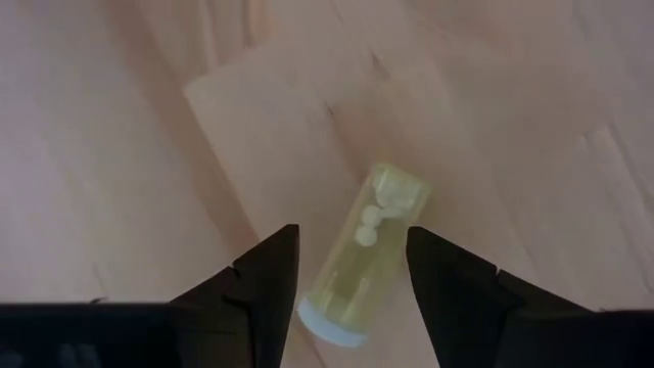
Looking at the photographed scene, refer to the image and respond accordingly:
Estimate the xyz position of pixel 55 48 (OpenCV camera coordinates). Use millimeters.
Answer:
(-115, -58, 138)

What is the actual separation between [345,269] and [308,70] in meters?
0.082

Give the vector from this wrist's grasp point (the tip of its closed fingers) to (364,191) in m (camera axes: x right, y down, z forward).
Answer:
(0.004, -0.017, 0.026)

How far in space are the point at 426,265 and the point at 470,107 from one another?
0.243ft

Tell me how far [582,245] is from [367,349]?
0.099 m

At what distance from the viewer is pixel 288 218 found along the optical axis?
0.456 feet

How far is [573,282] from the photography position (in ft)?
0.446

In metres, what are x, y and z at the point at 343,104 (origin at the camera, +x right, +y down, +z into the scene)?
(0.006, -0.033, 0.134)

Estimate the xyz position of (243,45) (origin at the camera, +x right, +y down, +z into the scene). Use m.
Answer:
(-0.035, -0.058, 0.134)

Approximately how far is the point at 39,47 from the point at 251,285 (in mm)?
151

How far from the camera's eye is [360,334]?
0.132 metres

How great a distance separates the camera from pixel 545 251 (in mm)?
135

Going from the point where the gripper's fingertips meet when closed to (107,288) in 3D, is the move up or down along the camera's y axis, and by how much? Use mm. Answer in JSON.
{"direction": "down", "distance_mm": 26}

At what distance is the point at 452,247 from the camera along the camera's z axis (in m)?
0.087

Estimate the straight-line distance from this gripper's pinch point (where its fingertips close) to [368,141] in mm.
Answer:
46

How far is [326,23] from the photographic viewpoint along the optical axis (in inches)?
5.19

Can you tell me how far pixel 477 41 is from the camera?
130mm

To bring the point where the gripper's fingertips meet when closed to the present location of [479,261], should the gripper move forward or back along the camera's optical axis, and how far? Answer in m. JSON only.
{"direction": "back", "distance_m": 0.031}

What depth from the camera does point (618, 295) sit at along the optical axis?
0.135m

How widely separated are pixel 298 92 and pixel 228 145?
3.7cm

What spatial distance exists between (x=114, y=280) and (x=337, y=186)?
0.107m

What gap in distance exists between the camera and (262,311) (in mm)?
65
